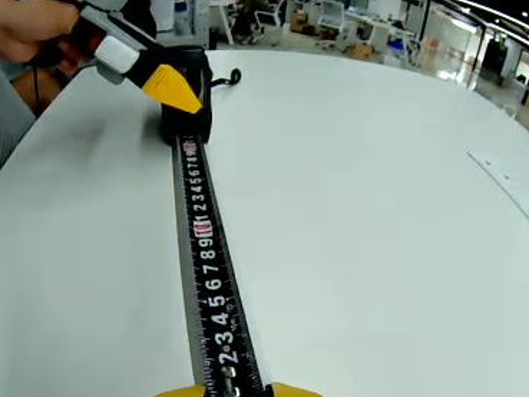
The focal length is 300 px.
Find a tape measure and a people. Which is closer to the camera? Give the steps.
Tape measure: at (217, 323), depth ≈ 13.4 cm
People: at (253, 3), depth ≈ 287.2 cm
Compare the depths: 13.4 < 287.2
Closer to the camera: tape measure
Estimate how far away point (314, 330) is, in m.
0.150
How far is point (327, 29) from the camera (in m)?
3.473
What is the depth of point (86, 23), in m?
0.174
